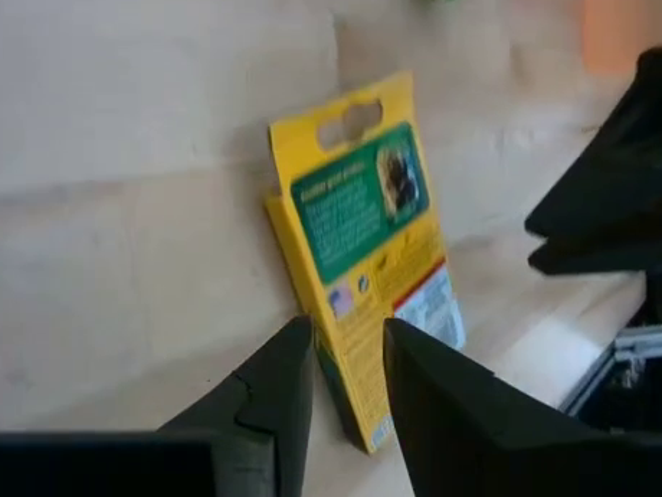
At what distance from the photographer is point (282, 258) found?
0.467 ft

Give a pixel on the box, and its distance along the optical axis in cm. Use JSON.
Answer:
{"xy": [366, 235], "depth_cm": 15.2}

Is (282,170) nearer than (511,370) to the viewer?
Yes

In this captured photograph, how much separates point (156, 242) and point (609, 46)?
34.6 cm

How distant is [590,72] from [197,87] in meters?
0.311

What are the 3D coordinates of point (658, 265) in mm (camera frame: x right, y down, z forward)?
(106, 6, 155)

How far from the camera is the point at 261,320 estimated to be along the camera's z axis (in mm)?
138

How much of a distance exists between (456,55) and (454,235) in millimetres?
79

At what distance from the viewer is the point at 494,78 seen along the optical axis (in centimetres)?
23.4

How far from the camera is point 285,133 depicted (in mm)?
125

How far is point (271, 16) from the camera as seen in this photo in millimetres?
134

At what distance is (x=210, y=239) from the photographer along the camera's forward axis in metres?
0.124

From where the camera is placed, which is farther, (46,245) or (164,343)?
(164,343)

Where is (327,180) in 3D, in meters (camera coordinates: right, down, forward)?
(-0.001, -0.020, 0.138)

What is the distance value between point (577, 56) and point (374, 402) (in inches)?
10.84

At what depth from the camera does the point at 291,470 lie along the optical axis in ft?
0.239

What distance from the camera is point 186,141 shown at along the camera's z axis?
0.118 m

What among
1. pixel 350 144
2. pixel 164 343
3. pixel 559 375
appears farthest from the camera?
pixel 559 375
